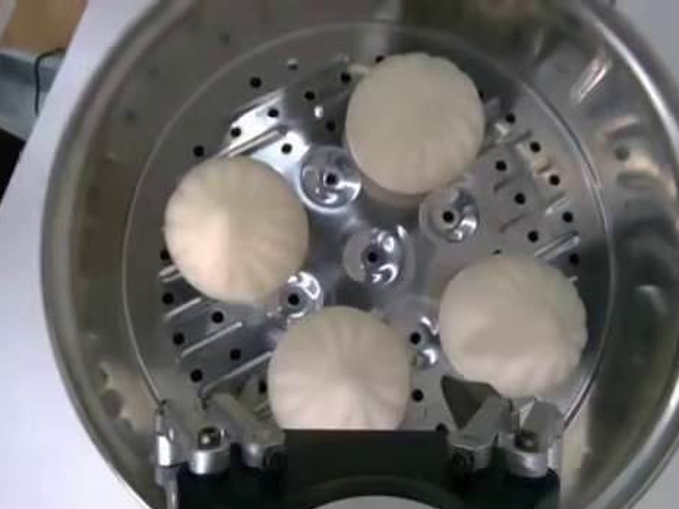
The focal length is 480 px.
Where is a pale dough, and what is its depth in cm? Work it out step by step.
Pixel: (338, 369)
Edge pixels: (269, 367), (409, 367)
Apparent size = 409 - 269 = 140 px
True size ~ 7.1 cm
Distance from the camera = focal length * true size / apparent size = 480 * 7.1 / 140 = 24.3 cm
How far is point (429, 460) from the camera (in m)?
0.151
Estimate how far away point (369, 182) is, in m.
0.284
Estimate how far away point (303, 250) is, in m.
0.265
